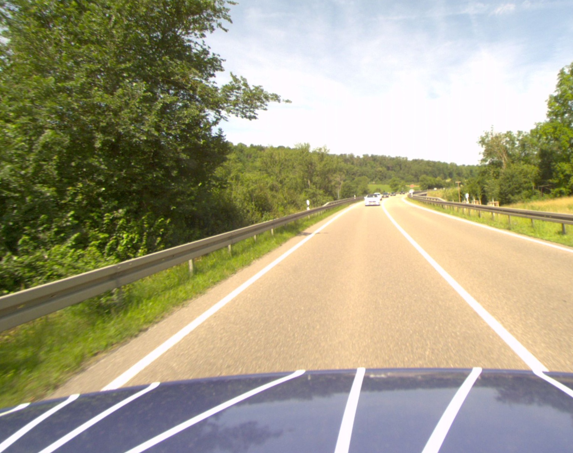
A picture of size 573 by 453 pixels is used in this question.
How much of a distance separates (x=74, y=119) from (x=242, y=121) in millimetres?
4316

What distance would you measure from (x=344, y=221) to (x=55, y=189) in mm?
14436

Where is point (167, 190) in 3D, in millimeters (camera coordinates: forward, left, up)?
(10651, 3181, 1053)

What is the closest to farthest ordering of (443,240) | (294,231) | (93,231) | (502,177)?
(93,231), (443,240), (294,231), (502,177)

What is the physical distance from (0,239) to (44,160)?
200 cm

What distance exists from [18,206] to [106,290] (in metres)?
4.54

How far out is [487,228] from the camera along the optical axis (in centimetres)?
1346

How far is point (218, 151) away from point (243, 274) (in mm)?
5431

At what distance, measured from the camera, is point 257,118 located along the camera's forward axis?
461 inches

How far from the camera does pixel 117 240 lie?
9.38 m

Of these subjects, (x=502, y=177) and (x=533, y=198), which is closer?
(x=533, y=198)

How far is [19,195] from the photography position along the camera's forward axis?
8326 mm

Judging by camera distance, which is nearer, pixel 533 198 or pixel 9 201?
pixel 9 201

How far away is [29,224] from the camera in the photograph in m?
8.10

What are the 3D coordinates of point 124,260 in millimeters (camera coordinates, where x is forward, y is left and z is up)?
(9454, 3719, -758)

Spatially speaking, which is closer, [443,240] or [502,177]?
[443,240]

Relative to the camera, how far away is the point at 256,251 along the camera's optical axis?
34.0ft

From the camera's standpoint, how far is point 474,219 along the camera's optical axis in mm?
17359

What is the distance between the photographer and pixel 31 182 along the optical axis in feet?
28.2

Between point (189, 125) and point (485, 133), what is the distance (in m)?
71.1

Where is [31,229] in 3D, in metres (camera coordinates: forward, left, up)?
(8.30, 4.96, -0.01)

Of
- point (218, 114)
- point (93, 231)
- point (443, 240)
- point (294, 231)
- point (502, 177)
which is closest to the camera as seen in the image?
point (93, 231)

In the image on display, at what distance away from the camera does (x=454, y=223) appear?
1648cm
